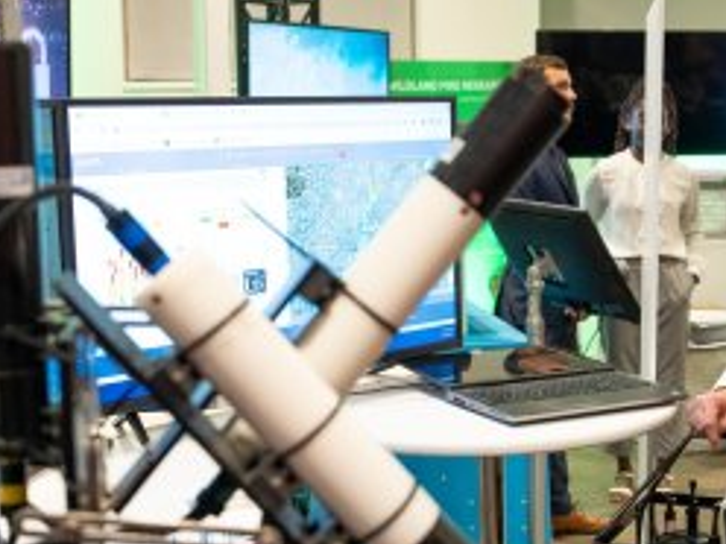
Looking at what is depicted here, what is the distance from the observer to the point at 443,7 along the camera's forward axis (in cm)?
629

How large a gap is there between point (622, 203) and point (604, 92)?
4.89ft

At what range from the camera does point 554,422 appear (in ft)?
6.68

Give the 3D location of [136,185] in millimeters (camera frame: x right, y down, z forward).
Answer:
(-332, -127, 1937)

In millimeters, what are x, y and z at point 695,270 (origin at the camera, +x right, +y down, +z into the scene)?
(1187, -5, 4555)

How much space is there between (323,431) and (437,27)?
5.73m

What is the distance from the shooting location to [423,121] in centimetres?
228

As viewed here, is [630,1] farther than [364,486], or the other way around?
[630,1]

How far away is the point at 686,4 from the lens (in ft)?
22.2

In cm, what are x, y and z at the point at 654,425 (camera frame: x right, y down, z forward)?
(47, 25, 206)

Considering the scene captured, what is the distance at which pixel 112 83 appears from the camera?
598 cm

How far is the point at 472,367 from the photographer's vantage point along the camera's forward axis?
238 centimetres

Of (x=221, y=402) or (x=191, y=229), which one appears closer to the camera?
(x=221, y=402)

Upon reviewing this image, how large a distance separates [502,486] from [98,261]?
1075mm

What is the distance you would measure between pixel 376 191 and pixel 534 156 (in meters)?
1.44

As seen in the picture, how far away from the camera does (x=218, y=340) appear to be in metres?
0.72

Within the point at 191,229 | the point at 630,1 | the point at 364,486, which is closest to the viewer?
the point at 364,486

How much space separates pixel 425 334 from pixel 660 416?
0.45 m

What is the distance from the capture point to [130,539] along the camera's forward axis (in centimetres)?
80

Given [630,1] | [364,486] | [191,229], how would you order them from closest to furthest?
[364,486] → [191,229] → [630,1]

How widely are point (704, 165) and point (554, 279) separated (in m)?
4.30

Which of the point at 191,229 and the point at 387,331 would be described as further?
the point at 191,229

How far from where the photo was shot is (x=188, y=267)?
71cm
